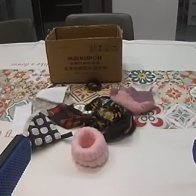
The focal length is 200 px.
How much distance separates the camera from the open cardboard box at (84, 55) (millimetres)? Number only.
582
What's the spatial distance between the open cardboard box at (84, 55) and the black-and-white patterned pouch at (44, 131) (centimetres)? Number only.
25.7
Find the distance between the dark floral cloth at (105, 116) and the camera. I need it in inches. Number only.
18.4
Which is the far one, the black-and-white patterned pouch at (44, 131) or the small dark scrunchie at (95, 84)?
small dark scrunchie
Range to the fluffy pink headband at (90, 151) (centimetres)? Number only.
35.5
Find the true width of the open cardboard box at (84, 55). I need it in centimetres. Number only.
23.0
